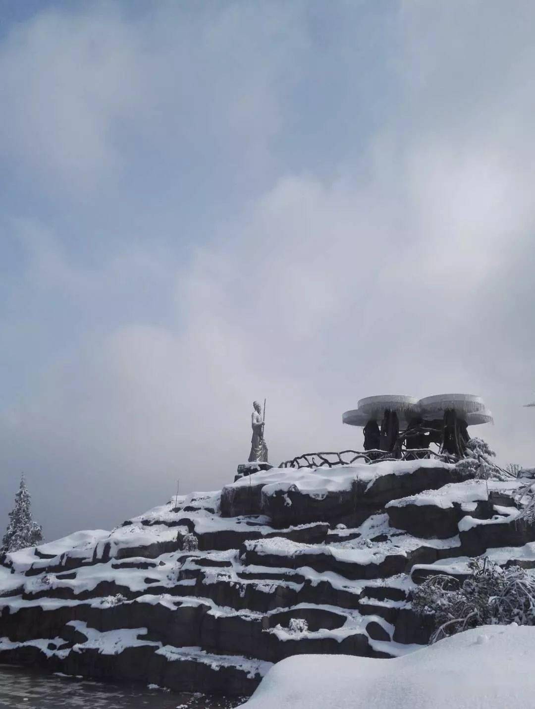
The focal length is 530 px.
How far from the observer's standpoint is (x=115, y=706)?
16531 millimetres

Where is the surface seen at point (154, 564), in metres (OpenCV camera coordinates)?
(-5.23, 9.68, 24.53)

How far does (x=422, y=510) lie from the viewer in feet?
73.8

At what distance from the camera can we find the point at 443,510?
22.2 metres

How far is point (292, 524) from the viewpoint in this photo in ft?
84.7

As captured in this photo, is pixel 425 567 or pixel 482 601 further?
pixel 425 567

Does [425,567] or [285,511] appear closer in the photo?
[425,567]

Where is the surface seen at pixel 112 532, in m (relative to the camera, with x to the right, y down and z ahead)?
(-8.46, 9.71, 28.92)

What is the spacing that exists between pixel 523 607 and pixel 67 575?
69.1ft

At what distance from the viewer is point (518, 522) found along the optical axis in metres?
20.2

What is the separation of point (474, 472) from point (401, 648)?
1081 cm

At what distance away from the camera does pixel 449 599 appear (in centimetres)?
1523

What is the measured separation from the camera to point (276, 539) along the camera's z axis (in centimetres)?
2370

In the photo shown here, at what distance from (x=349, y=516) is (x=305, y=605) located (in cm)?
659

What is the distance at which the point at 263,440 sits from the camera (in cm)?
3525

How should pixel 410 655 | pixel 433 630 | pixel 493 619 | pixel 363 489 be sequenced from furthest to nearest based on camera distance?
pixel 363 489 → pixel 433 630 → pixel 493 619 → pixel 410 655

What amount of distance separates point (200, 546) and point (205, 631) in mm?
6434

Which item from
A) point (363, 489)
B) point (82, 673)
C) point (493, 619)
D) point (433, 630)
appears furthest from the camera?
point (363, 489)

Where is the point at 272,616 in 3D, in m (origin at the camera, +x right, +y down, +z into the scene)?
(0.19, 9.45, 19.19)

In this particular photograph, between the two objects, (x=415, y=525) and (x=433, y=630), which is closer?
(x=433, y=630)

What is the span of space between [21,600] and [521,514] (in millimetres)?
22930

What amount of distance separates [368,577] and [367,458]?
37.4 ft

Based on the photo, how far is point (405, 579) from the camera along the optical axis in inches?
755
